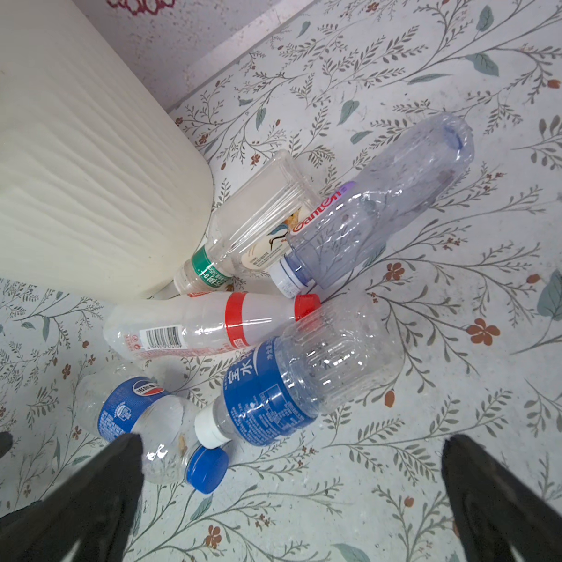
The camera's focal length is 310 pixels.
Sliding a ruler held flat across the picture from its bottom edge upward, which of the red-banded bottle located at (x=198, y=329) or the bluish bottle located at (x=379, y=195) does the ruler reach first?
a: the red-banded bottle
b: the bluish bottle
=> a
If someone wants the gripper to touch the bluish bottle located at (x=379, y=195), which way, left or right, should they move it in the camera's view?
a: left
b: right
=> b
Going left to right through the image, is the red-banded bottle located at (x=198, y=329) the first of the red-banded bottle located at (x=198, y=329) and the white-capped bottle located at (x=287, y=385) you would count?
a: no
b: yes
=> b
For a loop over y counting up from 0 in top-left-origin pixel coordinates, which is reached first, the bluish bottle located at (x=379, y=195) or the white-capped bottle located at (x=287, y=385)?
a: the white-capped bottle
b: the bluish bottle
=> b
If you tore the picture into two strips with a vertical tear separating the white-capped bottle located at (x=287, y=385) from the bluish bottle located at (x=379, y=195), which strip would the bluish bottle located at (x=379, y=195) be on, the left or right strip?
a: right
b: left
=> a
